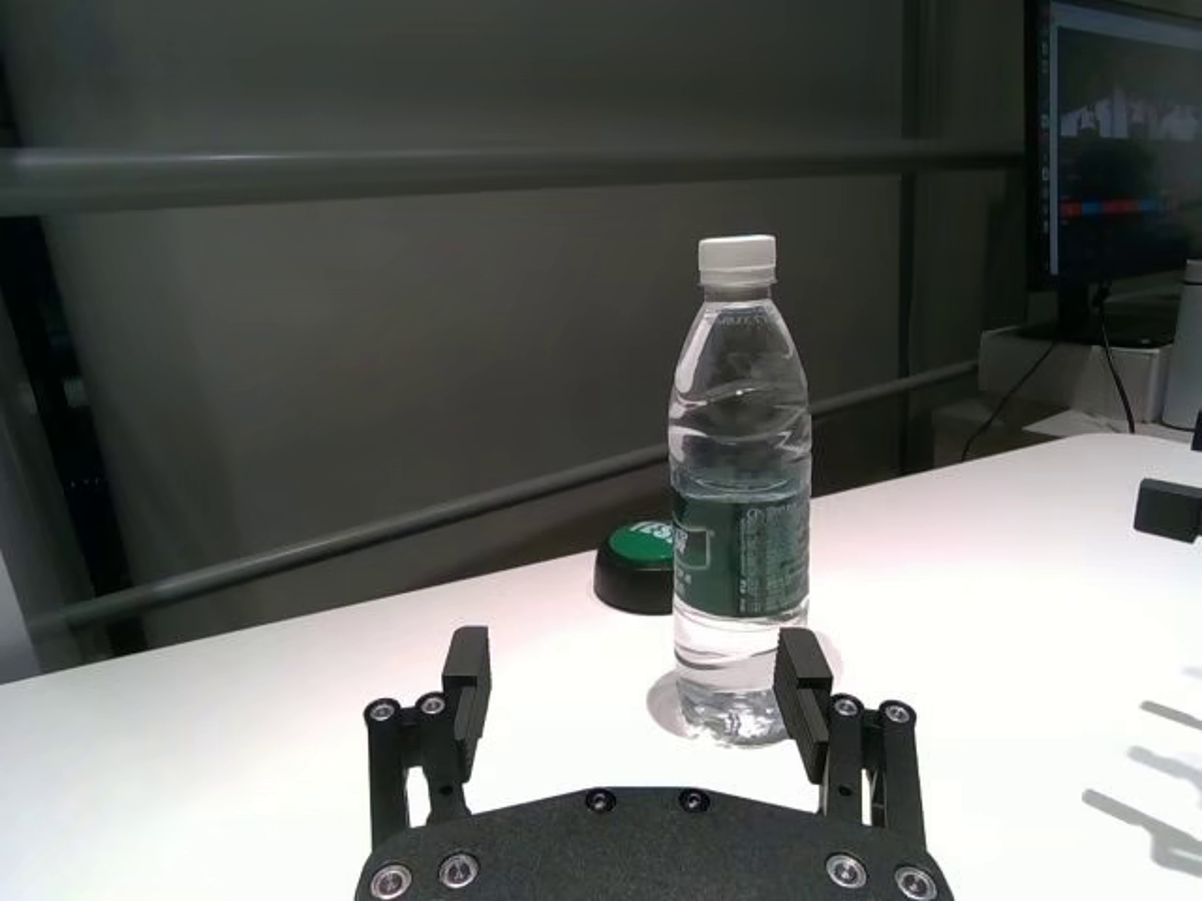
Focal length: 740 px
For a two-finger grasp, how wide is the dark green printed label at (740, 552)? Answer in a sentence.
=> A gripper closing on the dark green printed label at (740, 552) needs an opening of about 5.6 cm.
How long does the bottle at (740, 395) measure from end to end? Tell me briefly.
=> At its longest, the bottle at (740, 395) measures roughly 22.1 cm.
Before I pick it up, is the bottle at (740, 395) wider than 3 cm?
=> yep
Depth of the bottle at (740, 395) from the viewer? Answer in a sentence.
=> The distance between the lens and the bottle at (740, 395) is 29.4 cm.
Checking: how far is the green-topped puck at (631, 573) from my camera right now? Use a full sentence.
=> The distance between the camera and the green-topped puck at (631, 573) comes out to 45.9 cm.
